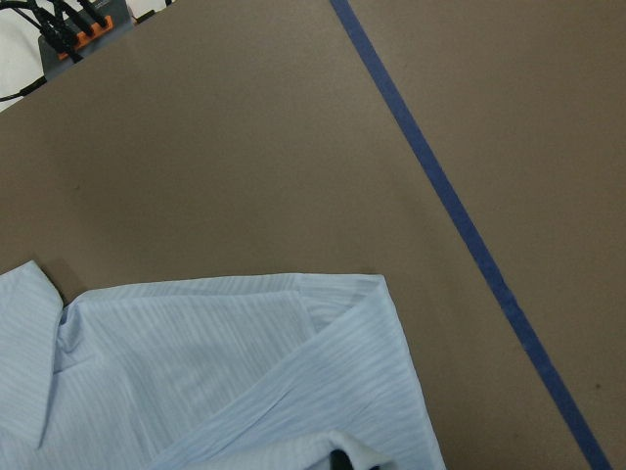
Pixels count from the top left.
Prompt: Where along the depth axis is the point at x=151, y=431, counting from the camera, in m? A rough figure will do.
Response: I'd say 0.29 metres.

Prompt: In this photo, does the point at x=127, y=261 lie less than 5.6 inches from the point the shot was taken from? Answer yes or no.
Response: No.

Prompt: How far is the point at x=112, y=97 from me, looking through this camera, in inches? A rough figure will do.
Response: It's roughly 12 inches from the lens.

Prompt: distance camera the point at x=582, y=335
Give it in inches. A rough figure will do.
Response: Maybe 10 inches.

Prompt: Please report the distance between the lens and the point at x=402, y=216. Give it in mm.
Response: It's about 282 millimetres away.

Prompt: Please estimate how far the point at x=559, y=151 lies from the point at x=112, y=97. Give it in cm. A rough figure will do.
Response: Best guess: 29 centimetres.

